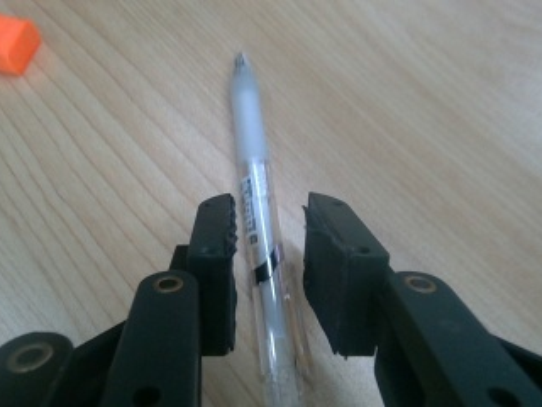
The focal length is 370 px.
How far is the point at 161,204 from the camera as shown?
0.432ft

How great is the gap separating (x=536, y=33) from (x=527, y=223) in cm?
9.2

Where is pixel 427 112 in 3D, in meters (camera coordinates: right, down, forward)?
(0.062, -0.036, 0.152)

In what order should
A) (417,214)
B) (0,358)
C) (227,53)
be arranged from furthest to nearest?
(227,53)
(417,214)
(0,358)

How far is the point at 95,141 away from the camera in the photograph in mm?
140

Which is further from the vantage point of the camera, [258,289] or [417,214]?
[417,214]

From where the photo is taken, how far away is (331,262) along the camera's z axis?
0.08m

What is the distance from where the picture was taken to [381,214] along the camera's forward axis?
5.30 inches

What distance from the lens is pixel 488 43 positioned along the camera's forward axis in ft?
0.55

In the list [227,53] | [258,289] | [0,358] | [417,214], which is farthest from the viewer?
[227,53]

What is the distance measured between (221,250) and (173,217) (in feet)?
0.20

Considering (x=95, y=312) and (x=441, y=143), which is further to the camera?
(x=441, y=143)

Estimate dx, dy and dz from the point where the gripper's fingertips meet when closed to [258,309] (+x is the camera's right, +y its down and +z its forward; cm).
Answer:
(-0.3, 2.6, 0.1)

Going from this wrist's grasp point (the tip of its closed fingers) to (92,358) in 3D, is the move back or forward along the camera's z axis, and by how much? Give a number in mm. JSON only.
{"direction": "back", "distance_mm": 53}

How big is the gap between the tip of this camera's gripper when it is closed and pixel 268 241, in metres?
0.008

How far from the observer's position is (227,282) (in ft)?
0.24

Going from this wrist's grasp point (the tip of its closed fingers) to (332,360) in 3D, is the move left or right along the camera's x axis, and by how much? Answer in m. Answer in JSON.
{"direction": "right", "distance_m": 0.020}

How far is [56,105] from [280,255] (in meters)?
0.11

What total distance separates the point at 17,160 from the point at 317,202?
12.0cm

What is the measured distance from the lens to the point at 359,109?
0.15 metres

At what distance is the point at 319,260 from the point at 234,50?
0.11m

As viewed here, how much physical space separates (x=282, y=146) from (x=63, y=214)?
0.09 m

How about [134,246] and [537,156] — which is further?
[537,156]

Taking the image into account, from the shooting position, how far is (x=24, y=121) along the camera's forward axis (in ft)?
0.47

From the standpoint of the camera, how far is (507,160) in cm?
14.6

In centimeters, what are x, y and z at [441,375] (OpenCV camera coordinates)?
(2.2, 2.3, 5.0)

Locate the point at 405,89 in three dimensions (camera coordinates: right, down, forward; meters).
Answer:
(0.055, -0.047, 0.156)
